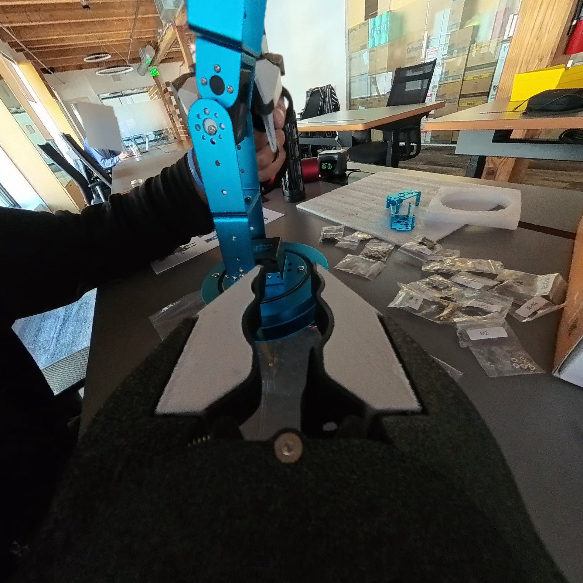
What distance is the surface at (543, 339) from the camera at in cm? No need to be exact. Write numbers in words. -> twenty-one centimetres
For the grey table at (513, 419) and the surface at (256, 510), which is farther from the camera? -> the grey table at (513, 419)
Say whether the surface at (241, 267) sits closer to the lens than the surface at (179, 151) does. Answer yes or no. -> yes
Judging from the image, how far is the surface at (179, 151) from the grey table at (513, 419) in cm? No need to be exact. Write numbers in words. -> two hundred forty-seven centimetres
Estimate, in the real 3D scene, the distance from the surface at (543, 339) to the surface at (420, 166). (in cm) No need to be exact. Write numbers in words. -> three hundred sixty-four centimetres
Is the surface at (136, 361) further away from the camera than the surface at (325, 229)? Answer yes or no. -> no
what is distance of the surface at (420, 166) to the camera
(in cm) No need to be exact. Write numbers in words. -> three hundred thirteen centimetres
